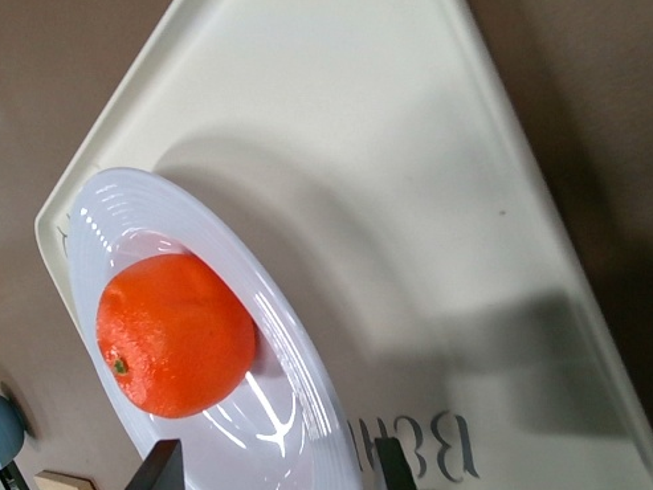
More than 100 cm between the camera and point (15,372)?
Nope.
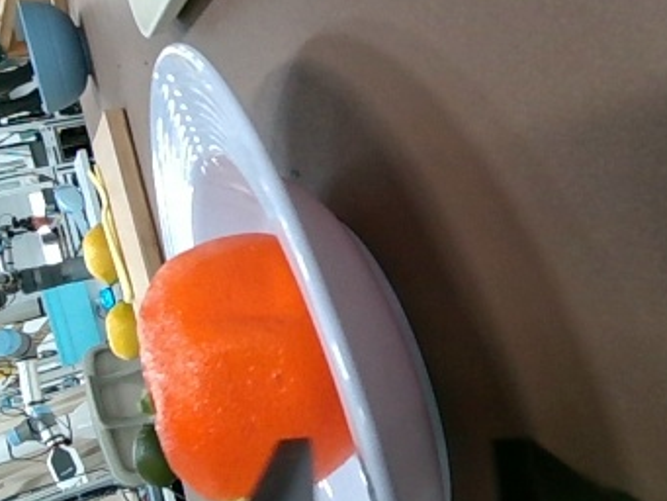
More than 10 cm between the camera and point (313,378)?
Yep.
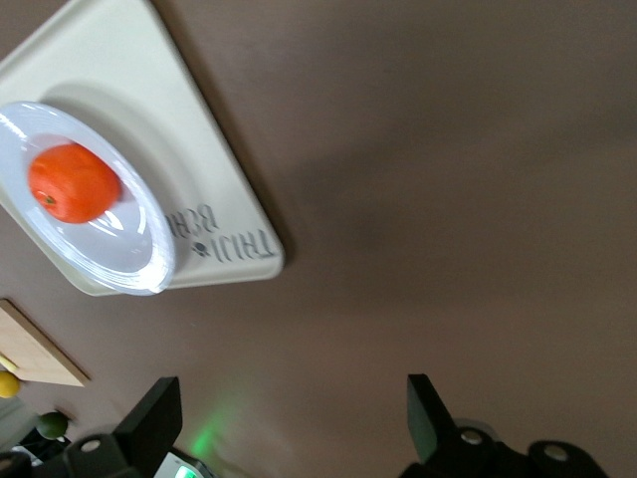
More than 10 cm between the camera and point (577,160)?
Yep.
